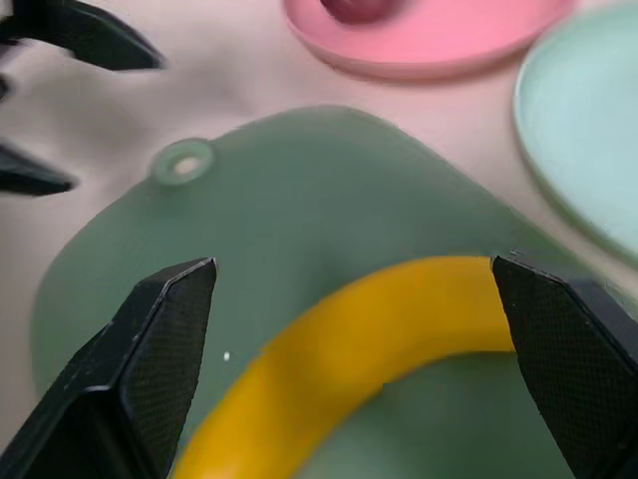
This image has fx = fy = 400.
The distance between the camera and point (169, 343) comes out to 7.0 cm.
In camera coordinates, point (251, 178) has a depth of 20.6 cm.
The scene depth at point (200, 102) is 24.9 cm.
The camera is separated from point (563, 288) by 7.1 cm.
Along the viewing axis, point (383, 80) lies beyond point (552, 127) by 4.3 cm.
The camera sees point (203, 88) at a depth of 25.6 cm.
